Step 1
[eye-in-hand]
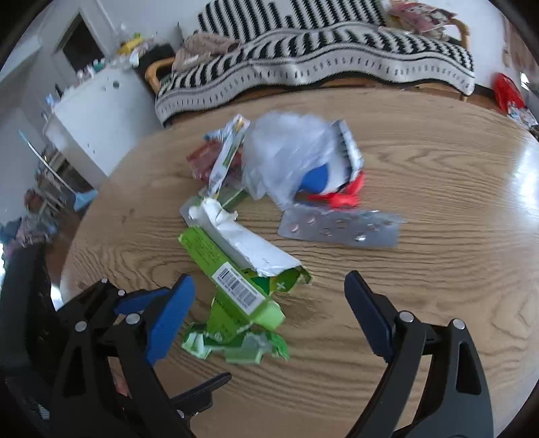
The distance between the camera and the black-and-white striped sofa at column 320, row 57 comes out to 59.7 centimeters.
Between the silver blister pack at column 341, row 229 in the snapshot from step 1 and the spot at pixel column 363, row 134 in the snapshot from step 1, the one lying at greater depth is the spot at pixel column 363, row 134 in the snapshot from step 1.
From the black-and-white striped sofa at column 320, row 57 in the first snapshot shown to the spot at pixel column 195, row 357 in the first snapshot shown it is 91.6 centimeters.
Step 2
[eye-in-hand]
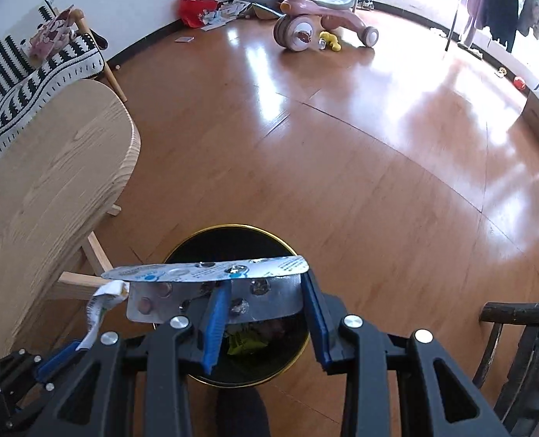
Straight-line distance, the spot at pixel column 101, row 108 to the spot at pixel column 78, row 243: 20.5 centimeters.
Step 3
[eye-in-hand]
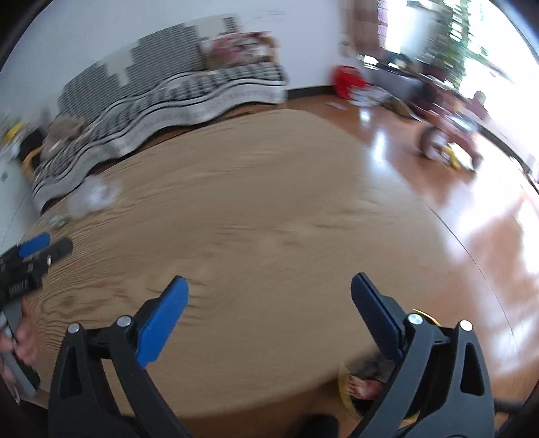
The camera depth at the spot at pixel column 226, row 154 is 35.2 centimeters.
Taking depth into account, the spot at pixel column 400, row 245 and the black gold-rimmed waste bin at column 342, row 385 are 16.2 centimeters apart.
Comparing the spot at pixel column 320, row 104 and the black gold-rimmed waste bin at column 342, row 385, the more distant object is the spot at pixel column 320, row 104.
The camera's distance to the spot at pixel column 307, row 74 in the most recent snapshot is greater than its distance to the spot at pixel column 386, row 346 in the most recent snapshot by 151.6 centimeters.
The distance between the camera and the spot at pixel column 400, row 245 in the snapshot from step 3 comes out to 20.4 centimeters.
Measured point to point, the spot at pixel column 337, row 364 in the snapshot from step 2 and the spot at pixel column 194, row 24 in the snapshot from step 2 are 225.0 centimeters apart.
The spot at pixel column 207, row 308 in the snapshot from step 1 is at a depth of 17.5 centimeters.
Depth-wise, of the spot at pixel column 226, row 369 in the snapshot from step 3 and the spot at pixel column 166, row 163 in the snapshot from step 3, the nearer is the spot at pixel column 226, row 369 in the snapshot from step 3.
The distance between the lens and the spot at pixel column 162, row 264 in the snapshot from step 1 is 22.1 centimeters.
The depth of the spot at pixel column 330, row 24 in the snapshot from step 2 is 107.6 centimeters.
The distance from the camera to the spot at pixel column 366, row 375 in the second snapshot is 5.0 centimeters.
